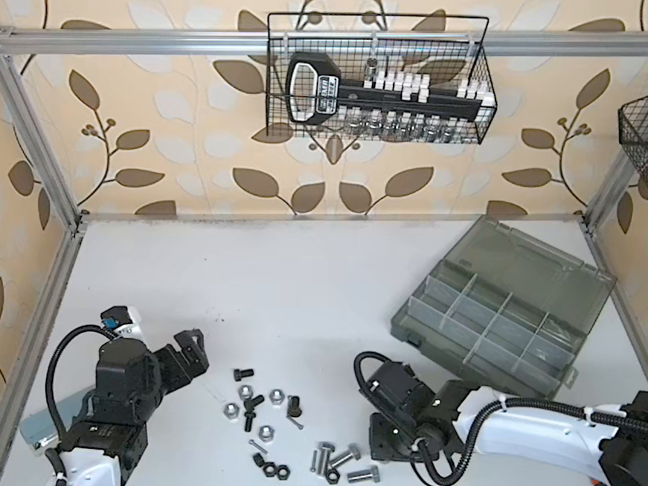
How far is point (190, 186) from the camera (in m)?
1.201
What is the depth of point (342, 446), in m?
0.892
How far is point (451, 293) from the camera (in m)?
1.036
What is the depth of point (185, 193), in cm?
121.8
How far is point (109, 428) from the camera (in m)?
0.630
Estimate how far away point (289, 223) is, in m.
1.225
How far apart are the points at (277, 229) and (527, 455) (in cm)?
76.7
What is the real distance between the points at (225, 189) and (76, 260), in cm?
35.3
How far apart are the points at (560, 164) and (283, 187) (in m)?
0.588
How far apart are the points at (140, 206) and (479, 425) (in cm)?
92.2
